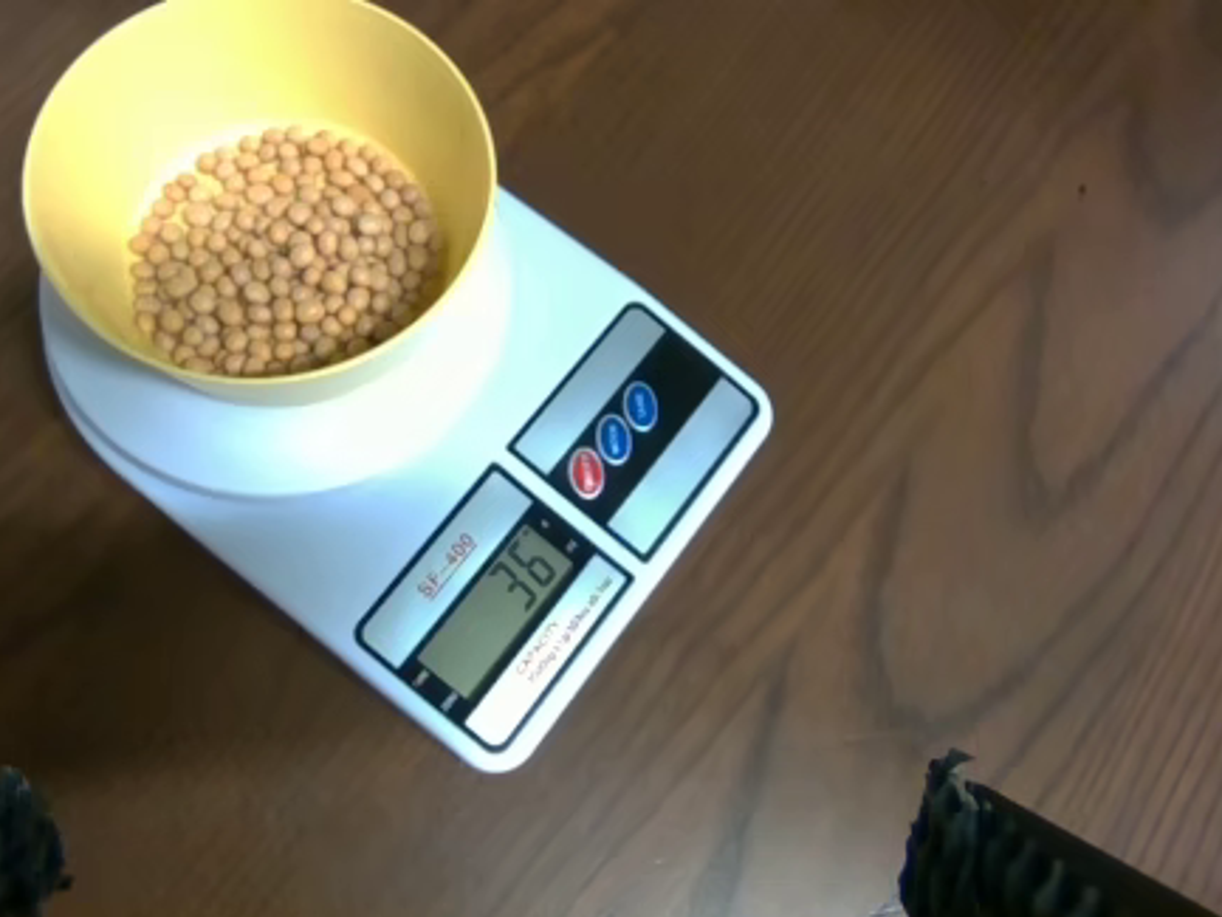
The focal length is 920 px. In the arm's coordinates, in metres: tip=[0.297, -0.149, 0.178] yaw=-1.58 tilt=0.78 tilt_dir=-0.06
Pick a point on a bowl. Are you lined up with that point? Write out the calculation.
Bowl: at (258, 114)
Spot straight below the gripper: (455, 825)
Gap right in the image ≈ -0.065 m
Gap up in the image ≈ 0.204 m
Image right, in the arm's axes = (cos(yaw), sin(yaw)) = (cos(-1.58), sin(-1.58)) = (-0.009, -1.000)
Image up, in the arm's axes = (-sin(yaw), cos(yaw)) = (1.000, -0.009)
Move = gap right × image right + gap up × image up = -0.065 × (-0.009, -1.000) + 0.204 × (1.000, -0.009) = (0.205, 0.063) m
Goal = tip + move = (0.297, -0.149) + (0.205, 0.063) = (0.502, -0.086) m
Distance to move = √(0.205² + 0.063²) = 0.214 m
Lined up (within 0.02 m)? 0.214 ≥ 0.02, so no
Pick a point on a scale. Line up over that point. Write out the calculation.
Scale: at (551, 523)
Spot straight below the gripper: (455, 825)
Gap right in the image ≈ 0.027 m
Gap up in the image ≈ 0.087 m
Image right, in the arm's axes = (cos(yaw), sin(yaw)) = (cos(-1.58), sin(-1.58)) = (-0.009, -1.000)
Image up, in the arm's axes = (-sin(yaw), cos(yaw)) = (1.000, -0.009)
Move = gap right × image right + gap up × image up = 0.027 × (-0.009, -1.000) + 0.087 × (1.000, -0.009) = (0.087, -0.028) m
Goal = tip + move = (0.297, -0.149) + (0.087, -0.028) = (0.384, -0.177) m
Distance to move = √(0.087² + (-0.028)²) = 0.091 m
Lined up before moving (within 0.02 m)? 0.091 ≥ 0.02, so no
